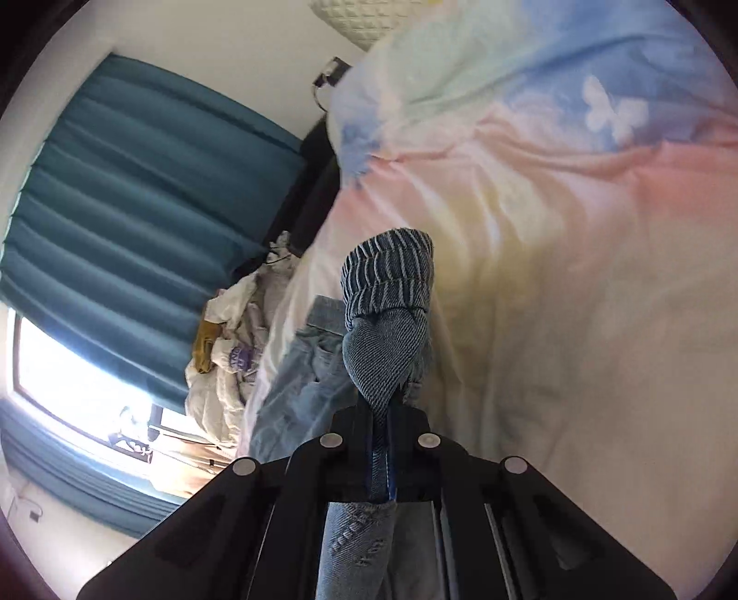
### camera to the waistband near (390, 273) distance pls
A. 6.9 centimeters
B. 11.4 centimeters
B

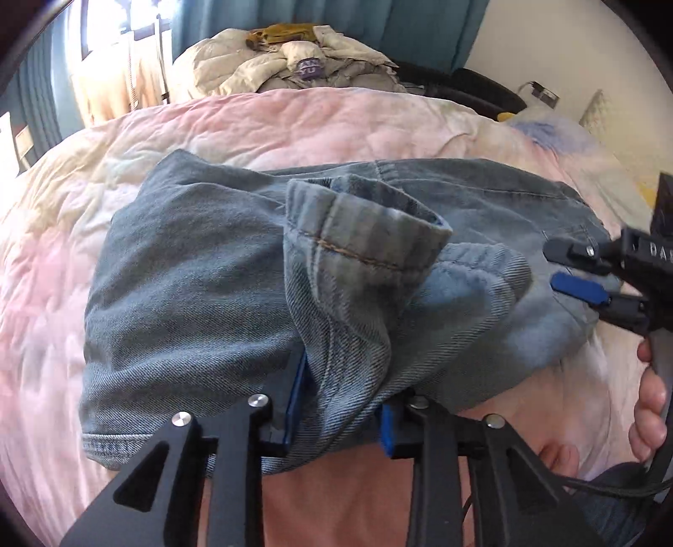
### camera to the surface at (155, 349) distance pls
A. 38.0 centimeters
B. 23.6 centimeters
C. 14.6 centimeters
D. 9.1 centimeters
D

